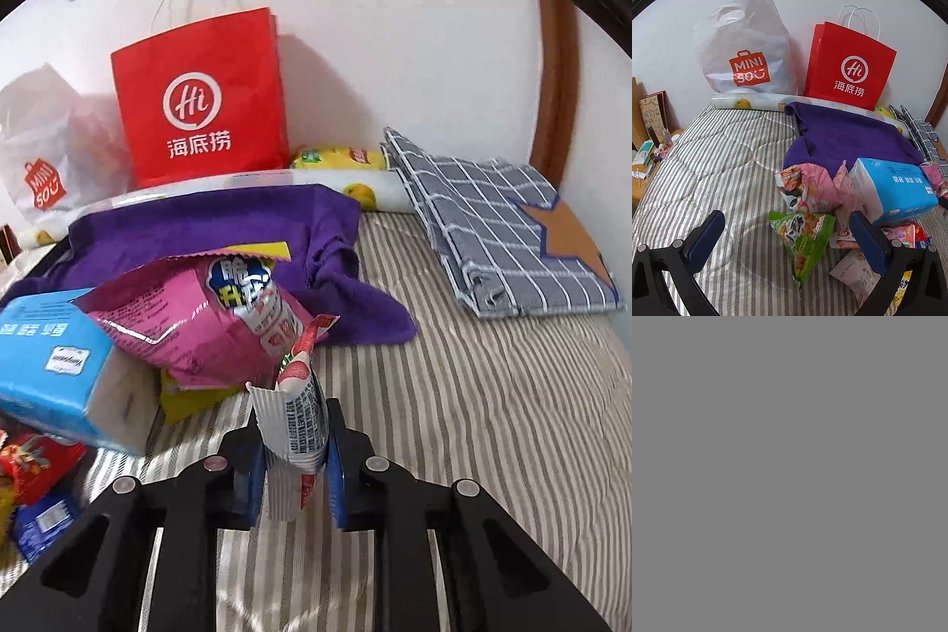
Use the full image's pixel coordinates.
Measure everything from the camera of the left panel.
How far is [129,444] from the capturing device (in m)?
0.12

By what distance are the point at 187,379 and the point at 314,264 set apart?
4.34 inches

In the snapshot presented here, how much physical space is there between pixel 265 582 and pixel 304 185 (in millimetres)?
348

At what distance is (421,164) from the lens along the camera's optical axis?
11.12 inches

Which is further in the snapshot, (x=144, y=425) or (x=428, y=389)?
(x=428, y=389)

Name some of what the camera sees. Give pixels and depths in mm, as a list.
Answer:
- bed [509,414]: 150 mm
- white snack packet [297,428]: 87 mm
- pink chip bag [203,321]: 112 mm

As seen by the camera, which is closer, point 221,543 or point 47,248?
point 221,543

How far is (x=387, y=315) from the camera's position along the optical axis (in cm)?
18.9

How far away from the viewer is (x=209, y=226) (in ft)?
1.02

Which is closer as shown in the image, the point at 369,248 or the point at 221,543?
the point at 221,543

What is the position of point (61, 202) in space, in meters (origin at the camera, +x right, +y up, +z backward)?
(-0.401, 0.192, -0.324)

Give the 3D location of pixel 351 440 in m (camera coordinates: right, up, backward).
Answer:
(0.011, -0.039, -0.088)

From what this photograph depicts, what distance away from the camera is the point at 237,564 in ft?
0.31

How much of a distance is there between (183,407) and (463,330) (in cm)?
19.3

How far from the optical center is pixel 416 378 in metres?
0.17

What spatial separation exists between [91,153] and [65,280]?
0.22 metres

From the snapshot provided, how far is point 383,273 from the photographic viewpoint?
0.832 feet

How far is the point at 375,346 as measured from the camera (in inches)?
7.47
